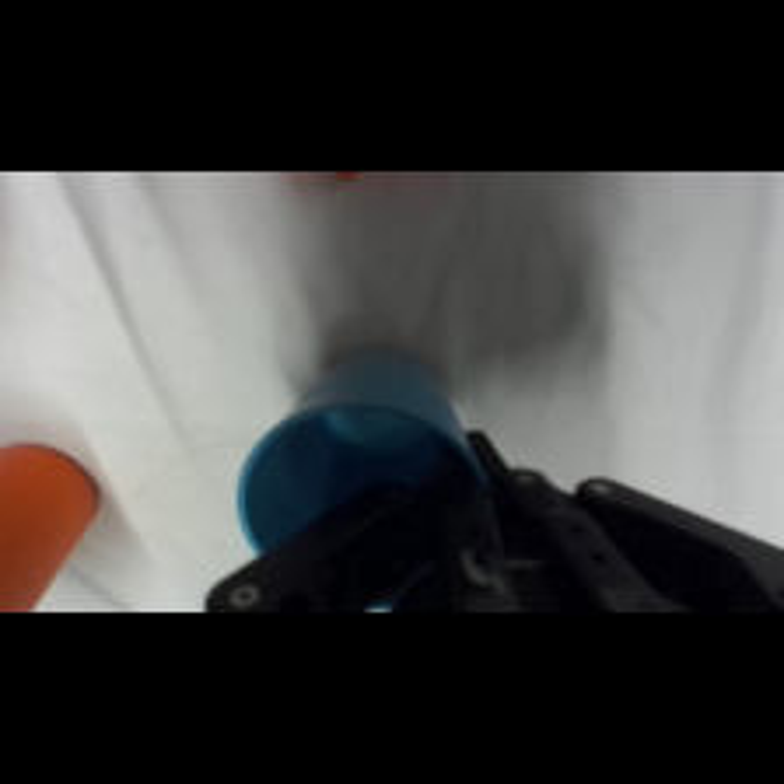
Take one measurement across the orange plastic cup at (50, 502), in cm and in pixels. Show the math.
Physical span ≈ 6.3 cm
Endpoints: (50, 449), (50, 582)
Span in pixels = 582 - 449 = 133 px
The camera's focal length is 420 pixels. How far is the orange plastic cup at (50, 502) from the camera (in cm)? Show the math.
Distance = focal length · physical span / span in pixels = 420 · 6.3 / 133 = 19.9 cm
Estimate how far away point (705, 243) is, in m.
0.18
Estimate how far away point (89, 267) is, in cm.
18.1
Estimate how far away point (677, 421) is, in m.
0.21
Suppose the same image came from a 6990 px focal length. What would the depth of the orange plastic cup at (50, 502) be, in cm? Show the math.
Distance = focal length · physical span / span in pixels = 6990 · 6.3 / 133 = 331.1 cm
